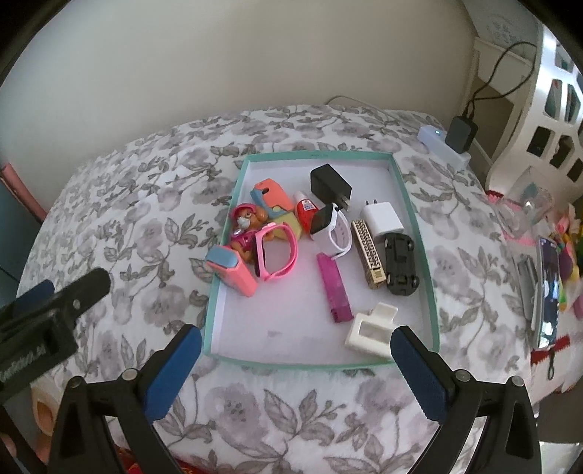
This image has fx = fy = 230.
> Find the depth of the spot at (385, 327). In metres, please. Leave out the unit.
0.190
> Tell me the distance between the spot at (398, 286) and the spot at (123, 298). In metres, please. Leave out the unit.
0.366
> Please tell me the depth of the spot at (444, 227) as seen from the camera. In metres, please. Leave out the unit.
0.273
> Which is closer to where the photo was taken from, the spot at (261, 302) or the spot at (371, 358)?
spot at (371, 358)
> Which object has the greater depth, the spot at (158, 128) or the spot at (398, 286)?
spot at (158, 128)
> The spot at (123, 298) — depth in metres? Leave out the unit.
0.262
